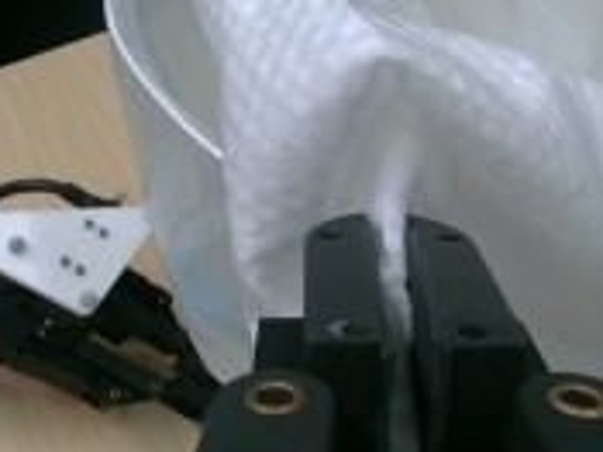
Would point 211,388 be farther from the viewpoint than point 273,39?
Answer:
yes
How far off is the quilted white paper towel at pixel 439,153 from whoever took this picture (cm)? Digits only.
Answer:
13.5
Depth reading at point 587,298 (cm)? Digits only.
Answer:
16.5
Estimate, in the real 3D scene, the distance from point 563,222 to the quilted white paper towel at pixel 439,153. (Unit: cm) Digits only.
Answer:
3.4
